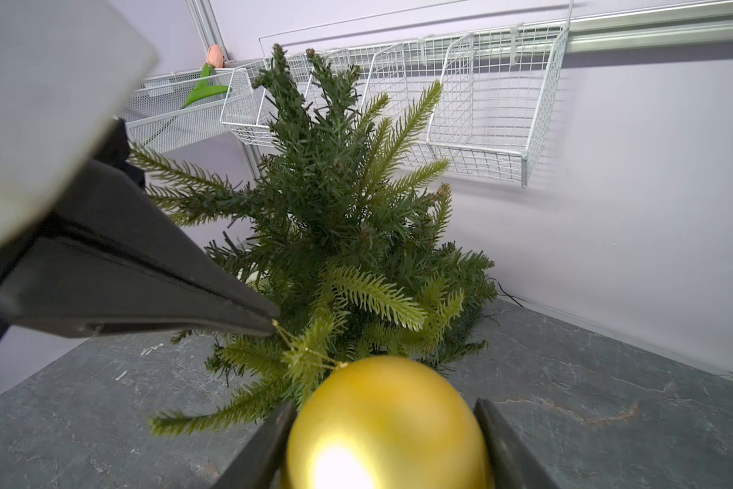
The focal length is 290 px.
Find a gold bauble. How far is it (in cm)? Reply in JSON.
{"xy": [388, 458], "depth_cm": 6.6}
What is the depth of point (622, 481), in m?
0.324
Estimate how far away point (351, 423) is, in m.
0.070
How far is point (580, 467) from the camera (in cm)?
33.9
